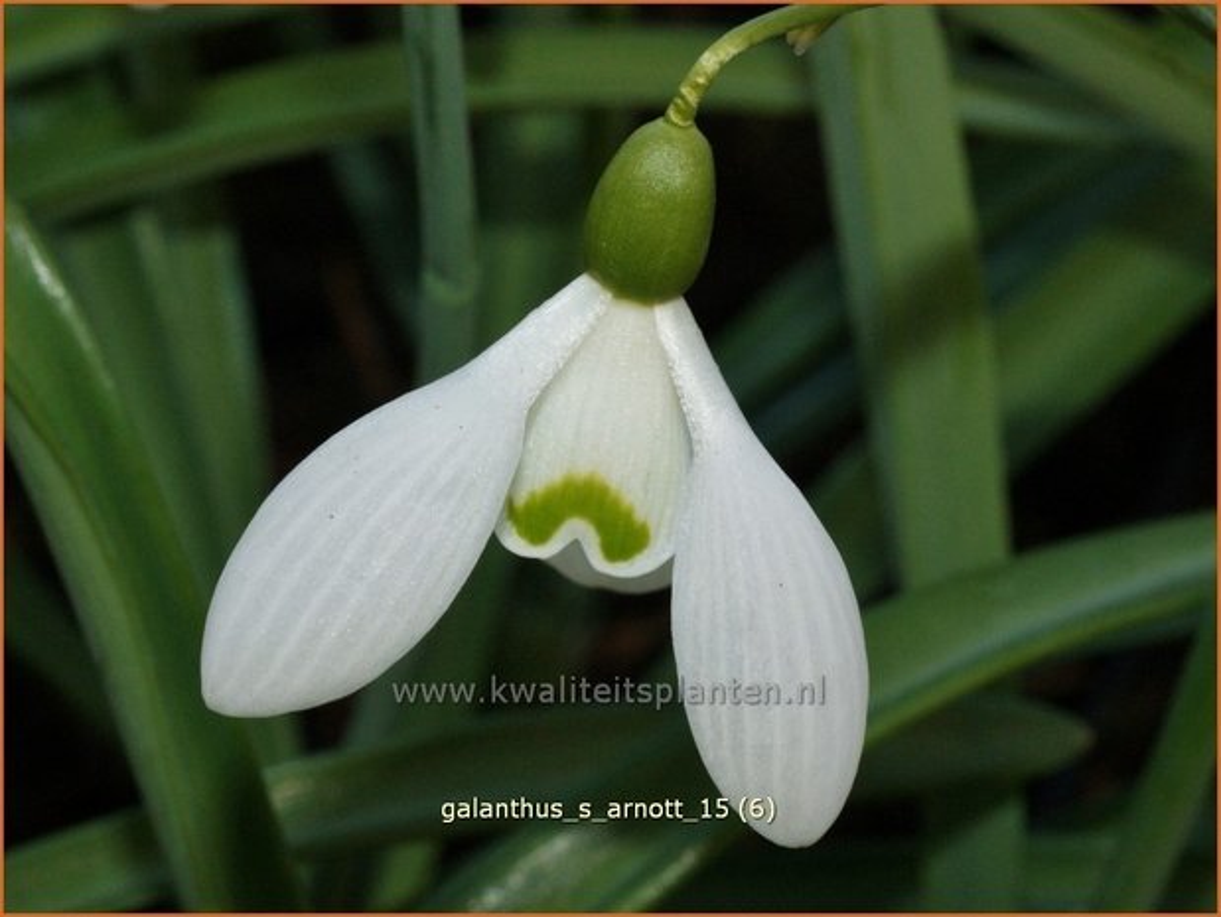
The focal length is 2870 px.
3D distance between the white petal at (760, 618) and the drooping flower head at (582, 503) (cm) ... 1.1
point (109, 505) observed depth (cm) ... 13.3
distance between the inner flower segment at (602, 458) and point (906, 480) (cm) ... 4.9
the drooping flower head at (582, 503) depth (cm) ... 11.9
